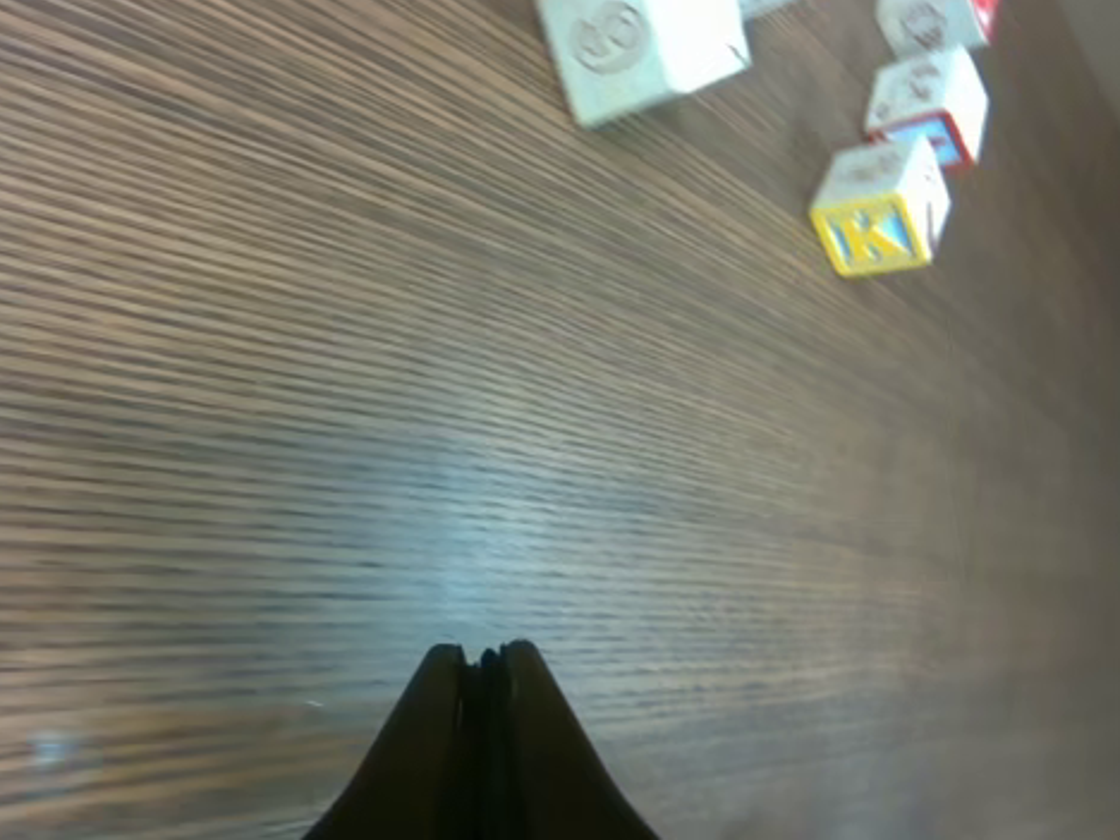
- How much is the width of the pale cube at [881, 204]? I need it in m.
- 0.043 m
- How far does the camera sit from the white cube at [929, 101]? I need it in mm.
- 258 mm
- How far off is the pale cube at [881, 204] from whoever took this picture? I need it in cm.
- 23.6 cm
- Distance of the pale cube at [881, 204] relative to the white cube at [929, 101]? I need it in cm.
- 5.4 cm
